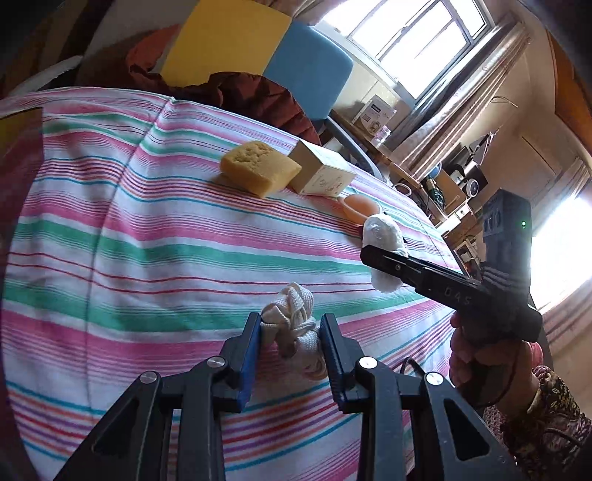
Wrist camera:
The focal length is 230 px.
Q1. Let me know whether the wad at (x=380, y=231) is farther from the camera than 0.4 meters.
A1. no

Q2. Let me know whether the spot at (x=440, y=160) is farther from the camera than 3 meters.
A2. no

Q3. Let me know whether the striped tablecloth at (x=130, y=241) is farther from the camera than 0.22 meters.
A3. no

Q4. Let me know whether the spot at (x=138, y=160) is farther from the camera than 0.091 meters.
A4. yes

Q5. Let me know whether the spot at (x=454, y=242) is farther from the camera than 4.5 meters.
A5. no

